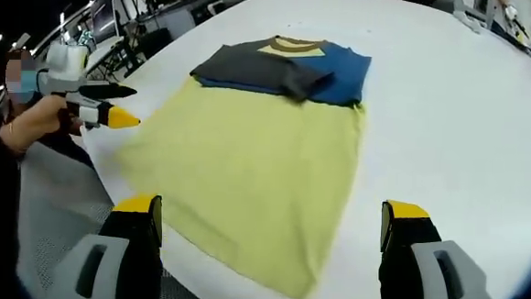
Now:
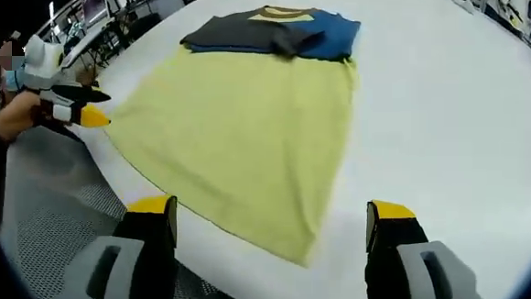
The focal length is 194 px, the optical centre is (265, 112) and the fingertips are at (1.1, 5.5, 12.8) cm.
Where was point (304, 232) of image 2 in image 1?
[307, 273]
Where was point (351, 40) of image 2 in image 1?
[361, 82]
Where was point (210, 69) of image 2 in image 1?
[219, 107]
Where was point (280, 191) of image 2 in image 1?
[284, 236]
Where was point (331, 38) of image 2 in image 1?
[342, 79]
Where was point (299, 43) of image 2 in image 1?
[310, 85]
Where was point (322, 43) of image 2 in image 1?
[332, 85]
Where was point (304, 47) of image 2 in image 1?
[314, 89]
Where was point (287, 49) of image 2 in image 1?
[298, 93]
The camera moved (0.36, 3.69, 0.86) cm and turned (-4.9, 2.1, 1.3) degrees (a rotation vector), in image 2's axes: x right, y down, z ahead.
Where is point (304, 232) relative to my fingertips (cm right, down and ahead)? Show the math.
In image 1: (307, 273)
Lens distortion: too large to triangulate
Depth ~ 12.5 cm
Right of the camera ~ 3.0 cm
Down from the camera ~ 9.0 cm
From the fingertips = (right, down, depth) - fingertips = (3.0, 9.0, 12.5) - (1.1, 5.5, 12.8) = (1.9, 3.5, -0.3) cm
Between the fingers? no
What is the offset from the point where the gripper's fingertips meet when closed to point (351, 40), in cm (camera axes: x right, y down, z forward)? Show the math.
In image 1: (361, 82)
Lens distortion: too large to triangulate
Depth ~ 26.2 cm
Right of the camera ~ 13.1 cm
Down from the camera ~ -11.1 cm
From the fingertips = (right, down, depth) - fingertips = (13.1, -11.1, 26.2) - (1.1, 5.5, 12.8) = (12.0, -16.6, 13.4) cm
Between the fingers? no
